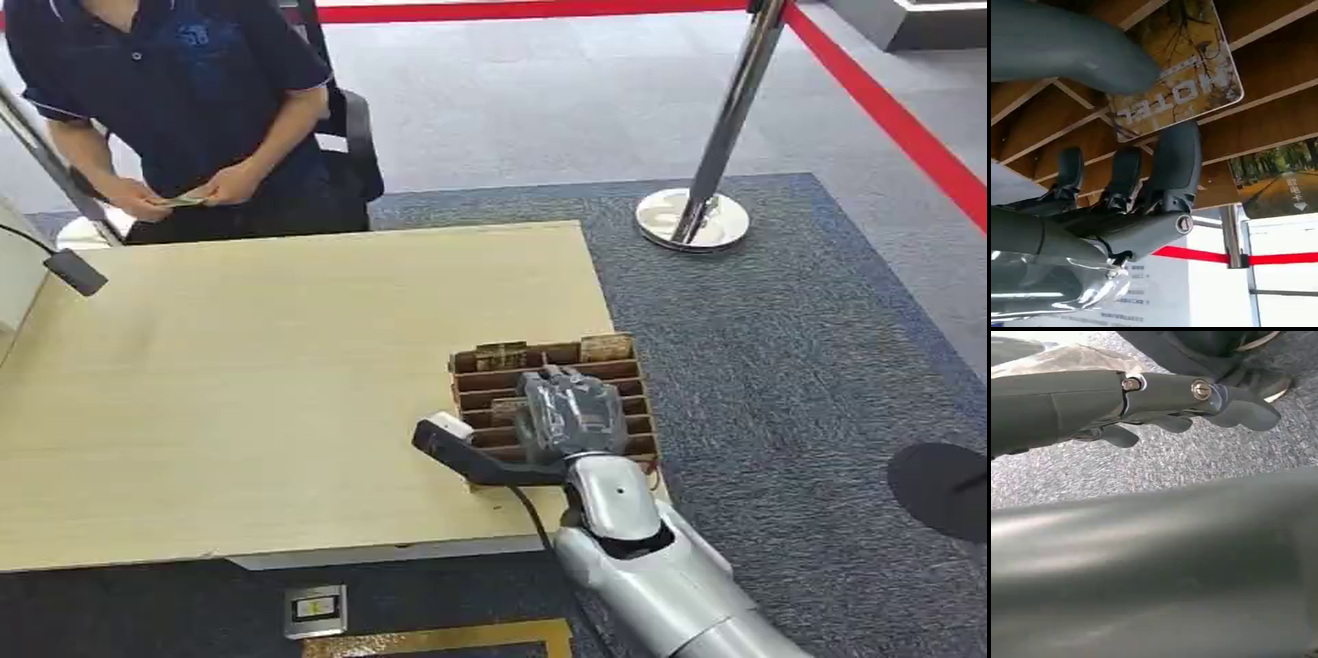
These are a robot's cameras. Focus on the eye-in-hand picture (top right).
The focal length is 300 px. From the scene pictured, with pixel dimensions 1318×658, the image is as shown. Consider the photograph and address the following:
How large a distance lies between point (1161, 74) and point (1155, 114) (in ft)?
0.052

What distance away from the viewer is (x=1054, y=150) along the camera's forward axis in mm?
193

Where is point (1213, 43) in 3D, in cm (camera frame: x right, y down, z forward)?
(2.1, -4.3, 10.5)

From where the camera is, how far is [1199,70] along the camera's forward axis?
0.356 feet

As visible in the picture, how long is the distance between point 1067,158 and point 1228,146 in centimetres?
9.0

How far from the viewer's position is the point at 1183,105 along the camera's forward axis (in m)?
0.113

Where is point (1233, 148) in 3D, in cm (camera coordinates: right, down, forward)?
(4.0, -0.8, 15.4)

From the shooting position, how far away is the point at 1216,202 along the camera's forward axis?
179 millimetres

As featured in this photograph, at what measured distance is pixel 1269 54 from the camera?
132mm

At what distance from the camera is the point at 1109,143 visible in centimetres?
16.6

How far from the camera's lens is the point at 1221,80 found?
4.14 inches

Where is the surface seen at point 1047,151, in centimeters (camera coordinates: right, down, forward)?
(-7.2, -0.8, 19.6)

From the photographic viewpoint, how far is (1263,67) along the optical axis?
0.428ft

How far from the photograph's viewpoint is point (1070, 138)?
189mm

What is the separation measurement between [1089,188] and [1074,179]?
0.097 ft
